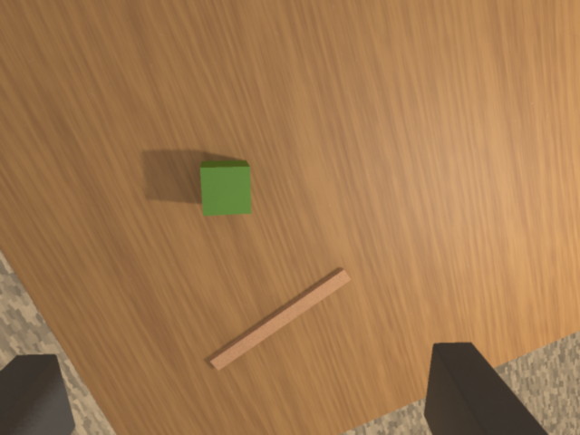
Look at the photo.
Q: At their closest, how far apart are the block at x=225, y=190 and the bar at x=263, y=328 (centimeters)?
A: 11.9
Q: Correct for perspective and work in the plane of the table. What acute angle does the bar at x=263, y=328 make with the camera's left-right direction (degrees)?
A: 33
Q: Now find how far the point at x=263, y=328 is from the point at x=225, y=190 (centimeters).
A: 16.7
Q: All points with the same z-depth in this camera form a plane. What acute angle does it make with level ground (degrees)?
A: 19
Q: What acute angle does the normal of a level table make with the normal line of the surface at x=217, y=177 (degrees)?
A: 0
